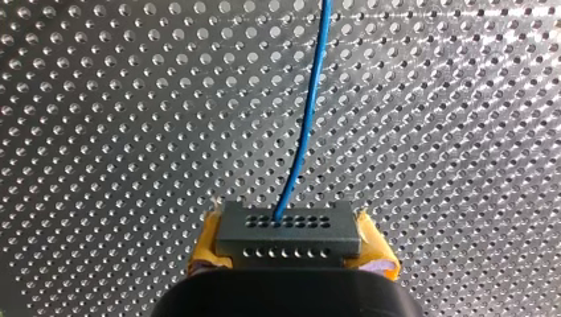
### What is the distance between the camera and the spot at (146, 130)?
0.369 m

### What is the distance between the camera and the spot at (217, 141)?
0.378 m

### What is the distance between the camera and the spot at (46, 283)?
0.449 m

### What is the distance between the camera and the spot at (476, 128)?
0.378 m

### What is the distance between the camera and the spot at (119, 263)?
0.435 m

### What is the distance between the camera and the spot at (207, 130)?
0.369 m

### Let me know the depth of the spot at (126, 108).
0.357 m

